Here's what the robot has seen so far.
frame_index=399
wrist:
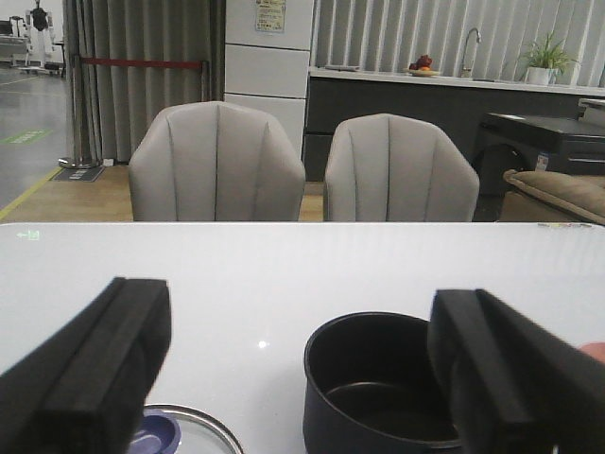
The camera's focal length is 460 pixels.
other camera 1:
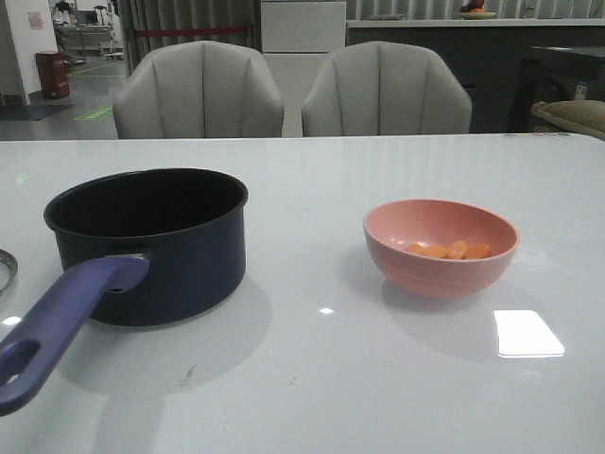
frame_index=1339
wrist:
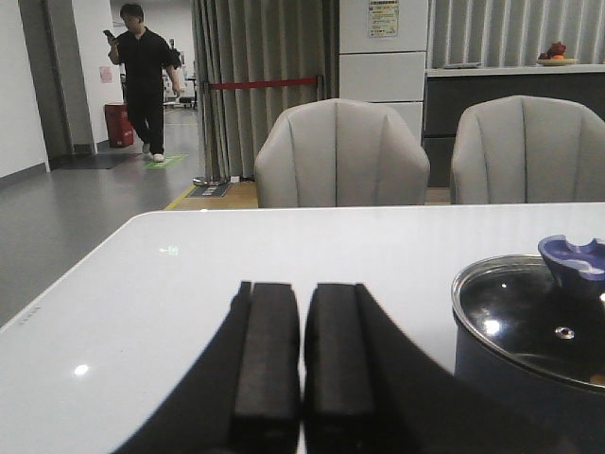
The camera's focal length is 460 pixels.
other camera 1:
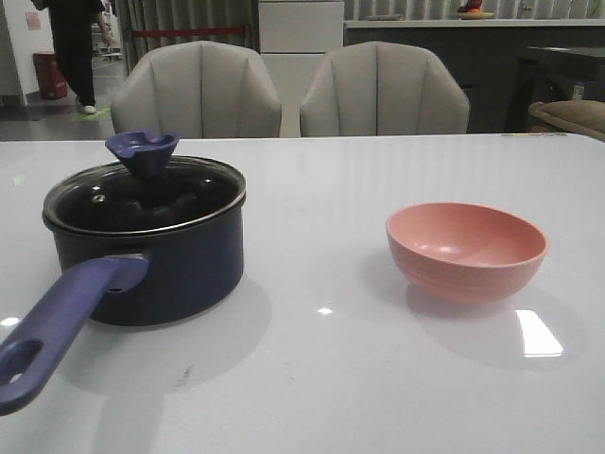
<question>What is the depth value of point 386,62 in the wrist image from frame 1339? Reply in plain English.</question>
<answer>Roughly 2.95 m from the viewpoint.</answer>
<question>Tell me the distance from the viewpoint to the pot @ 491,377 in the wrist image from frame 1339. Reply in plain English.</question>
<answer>It's roughly 0.30 m from the lens.</answer>
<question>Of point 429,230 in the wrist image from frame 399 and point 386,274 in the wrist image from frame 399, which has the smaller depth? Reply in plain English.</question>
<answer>Point 386,274 in the wrist image from frame 399.</answer>
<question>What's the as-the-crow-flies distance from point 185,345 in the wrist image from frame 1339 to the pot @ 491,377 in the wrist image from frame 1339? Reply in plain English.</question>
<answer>About 0.29 m, straight-line.</answer>
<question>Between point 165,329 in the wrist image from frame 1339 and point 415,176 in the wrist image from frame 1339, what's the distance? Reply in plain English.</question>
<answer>Roughly 0.89 m in a straight line.</answer>
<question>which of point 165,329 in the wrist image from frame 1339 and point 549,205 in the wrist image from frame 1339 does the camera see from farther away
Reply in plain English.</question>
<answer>Point 549,205 in the wrist image from frame 1339 is the farther one.</answer>
